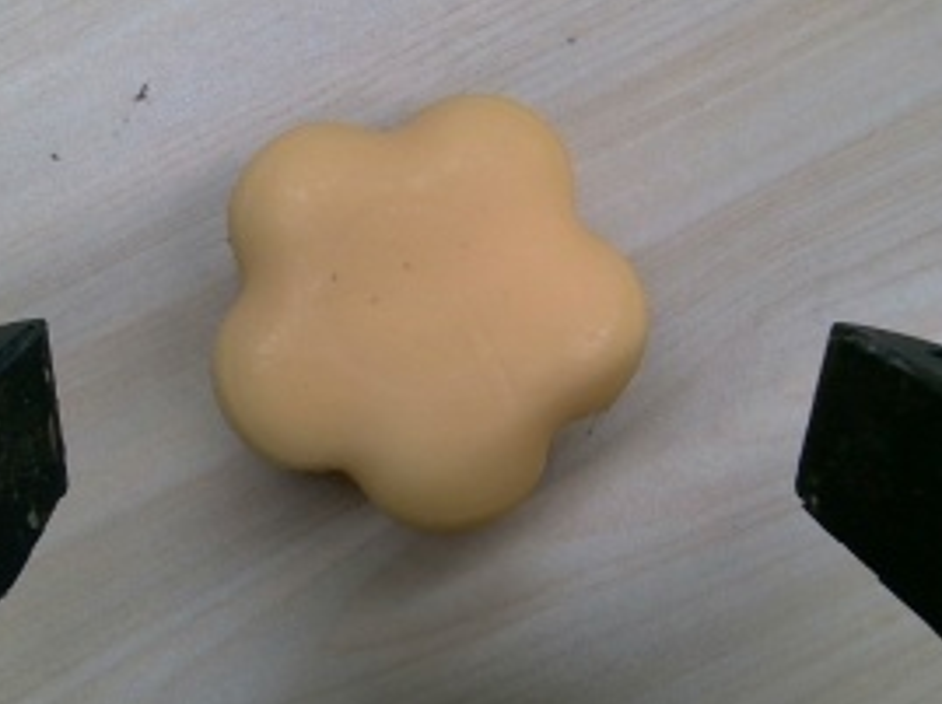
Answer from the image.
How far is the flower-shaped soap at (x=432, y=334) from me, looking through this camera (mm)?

approximately 105 millimetres

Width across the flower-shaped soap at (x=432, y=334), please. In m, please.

approximately 0.060 metres

